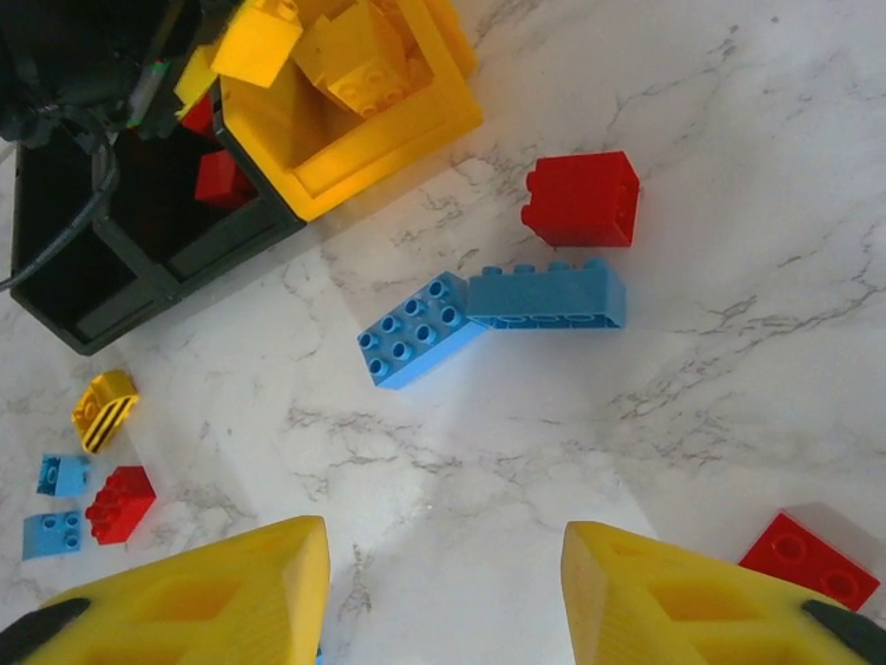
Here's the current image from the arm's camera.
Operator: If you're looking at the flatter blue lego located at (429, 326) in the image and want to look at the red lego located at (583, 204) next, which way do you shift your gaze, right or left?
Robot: Right.
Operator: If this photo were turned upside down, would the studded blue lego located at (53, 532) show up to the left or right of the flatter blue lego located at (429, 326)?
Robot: Right.
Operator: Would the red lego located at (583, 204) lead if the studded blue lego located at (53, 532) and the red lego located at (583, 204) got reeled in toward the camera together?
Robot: Yes.
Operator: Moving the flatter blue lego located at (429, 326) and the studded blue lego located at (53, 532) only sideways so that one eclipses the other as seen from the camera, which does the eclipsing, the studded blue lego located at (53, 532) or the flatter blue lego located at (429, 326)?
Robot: The flatter blue lego.
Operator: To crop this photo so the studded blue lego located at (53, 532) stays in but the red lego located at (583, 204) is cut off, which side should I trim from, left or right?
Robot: Right.
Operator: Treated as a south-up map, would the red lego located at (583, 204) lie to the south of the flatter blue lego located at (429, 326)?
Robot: Yes.
